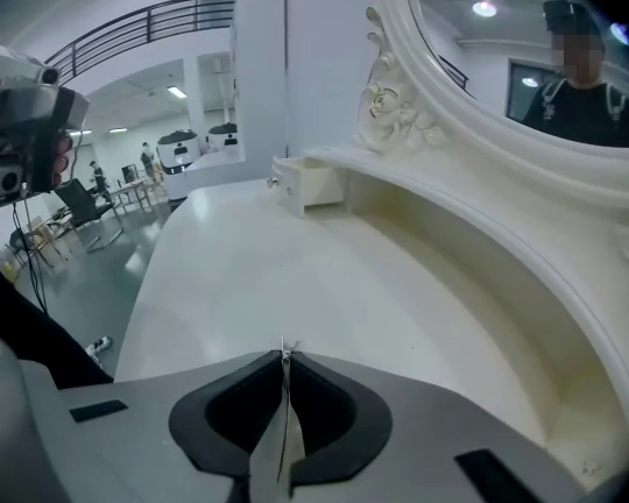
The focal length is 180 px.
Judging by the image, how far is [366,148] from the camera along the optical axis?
35.6cm

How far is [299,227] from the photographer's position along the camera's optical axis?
0.841ft

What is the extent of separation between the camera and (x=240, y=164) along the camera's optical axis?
909 millimetres

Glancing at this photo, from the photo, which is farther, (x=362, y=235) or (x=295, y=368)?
(x=362, y=235)

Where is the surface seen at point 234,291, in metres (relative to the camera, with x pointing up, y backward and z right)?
(-0.037, -0.151, -0.074)

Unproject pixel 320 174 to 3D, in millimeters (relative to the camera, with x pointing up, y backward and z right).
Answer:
(119, -263, 11)

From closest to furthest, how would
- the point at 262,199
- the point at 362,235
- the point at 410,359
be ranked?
the point at 410,359
the point at 362,235
the point at 262,199

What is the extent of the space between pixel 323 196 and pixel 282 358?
24.8 centimetres

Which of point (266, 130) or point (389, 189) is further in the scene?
point (266, 130)

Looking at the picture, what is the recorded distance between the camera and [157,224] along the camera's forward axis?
1.853 metres

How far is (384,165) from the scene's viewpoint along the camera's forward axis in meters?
0.237

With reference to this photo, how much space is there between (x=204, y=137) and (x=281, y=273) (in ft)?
10.401

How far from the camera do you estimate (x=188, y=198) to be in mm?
366

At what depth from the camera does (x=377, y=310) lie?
152 mm

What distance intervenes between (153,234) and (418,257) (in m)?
2.555

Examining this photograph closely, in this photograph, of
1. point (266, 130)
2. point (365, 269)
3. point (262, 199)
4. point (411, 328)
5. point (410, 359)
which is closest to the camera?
point (410, 359)

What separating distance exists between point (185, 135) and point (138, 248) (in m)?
1.482

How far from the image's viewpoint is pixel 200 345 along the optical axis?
4.11 inches

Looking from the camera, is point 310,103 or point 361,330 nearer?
point 361,330

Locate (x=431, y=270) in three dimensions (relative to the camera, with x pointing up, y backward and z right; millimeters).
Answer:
(-22, -203, 147)

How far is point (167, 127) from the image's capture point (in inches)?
103.88

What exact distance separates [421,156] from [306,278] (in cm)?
26.8

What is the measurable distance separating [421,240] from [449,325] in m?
0.148
